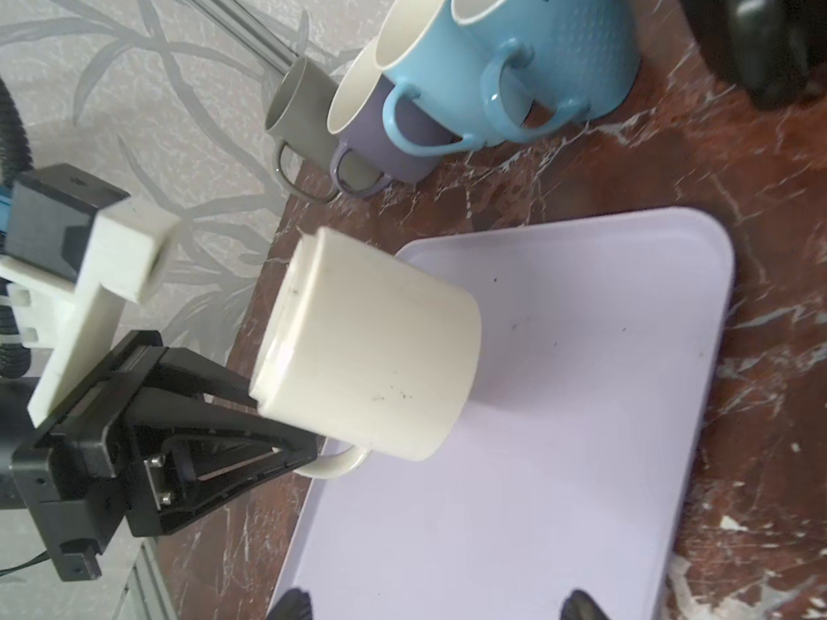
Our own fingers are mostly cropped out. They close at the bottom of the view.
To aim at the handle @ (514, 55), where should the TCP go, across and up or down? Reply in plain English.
Needs 4.9 cm right and 11.3 cm up to point at the handle @ (514, 55).
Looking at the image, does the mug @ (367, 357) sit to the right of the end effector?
No
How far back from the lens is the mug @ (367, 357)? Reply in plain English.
It's 17.9 cm away.
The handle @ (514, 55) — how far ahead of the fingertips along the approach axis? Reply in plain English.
Something like 21.7 cm.
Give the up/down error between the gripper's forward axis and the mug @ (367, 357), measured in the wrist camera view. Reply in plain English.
Estimate: 0.6 cm up.
